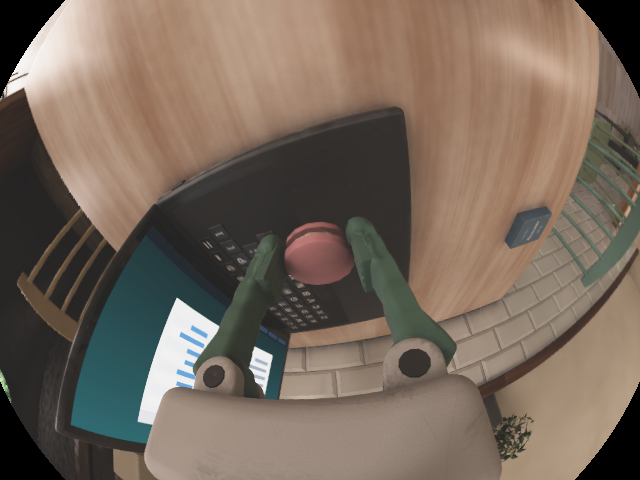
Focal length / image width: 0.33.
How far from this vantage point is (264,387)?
0.263 meters

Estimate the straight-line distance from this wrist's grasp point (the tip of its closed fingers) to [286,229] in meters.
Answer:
0.061

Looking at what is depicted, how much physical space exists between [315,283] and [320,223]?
4.2 centimetres

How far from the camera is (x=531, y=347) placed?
31.4 centimetres

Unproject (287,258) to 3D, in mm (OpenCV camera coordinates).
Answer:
(-19, 11, 122)

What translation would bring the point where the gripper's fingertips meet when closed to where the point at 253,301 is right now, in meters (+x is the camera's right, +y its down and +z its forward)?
(-0.030, 0.025, -0.040)

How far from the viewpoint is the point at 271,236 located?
128mm

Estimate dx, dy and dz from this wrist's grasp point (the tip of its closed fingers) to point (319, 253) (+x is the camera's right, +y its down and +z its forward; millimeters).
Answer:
(2, 3, -19)

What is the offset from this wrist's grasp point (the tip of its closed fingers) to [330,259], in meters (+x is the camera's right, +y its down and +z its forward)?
(0.008, 0.007, -0.017)

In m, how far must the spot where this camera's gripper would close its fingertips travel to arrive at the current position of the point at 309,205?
0.049

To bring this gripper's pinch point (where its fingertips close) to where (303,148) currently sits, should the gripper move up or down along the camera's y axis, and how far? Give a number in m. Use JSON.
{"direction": "up", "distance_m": 0.068}

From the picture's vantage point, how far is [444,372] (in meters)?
0.042

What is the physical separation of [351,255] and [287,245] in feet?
0.131

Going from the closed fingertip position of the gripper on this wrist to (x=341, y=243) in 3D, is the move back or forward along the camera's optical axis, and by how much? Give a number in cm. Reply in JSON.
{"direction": "back", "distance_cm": 1.8}

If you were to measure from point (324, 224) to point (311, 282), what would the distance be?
4.0 cm

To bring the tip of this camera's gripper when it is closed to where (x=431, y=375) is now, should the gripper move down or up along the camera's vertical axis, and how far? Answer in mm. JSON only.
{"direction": "down", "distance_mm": 31}

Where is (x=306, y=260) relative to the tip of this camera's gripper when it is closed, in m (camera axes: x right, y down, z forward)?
(-0.006, 0.007, -0.017)

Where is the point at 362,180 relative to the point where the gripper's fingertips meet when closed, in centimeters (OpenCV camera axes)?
(3.5, -5.0, 2.1)

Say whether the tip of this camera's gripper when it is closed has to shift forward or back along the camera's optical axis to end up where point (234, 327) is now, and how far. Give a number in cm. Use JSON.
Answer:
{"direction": "back", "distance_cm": 5.8}

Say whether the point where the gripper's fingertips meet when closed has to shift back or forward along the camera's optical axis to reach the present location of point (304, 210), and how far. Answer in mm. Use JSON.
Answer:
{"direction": "forward", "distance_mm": 39}
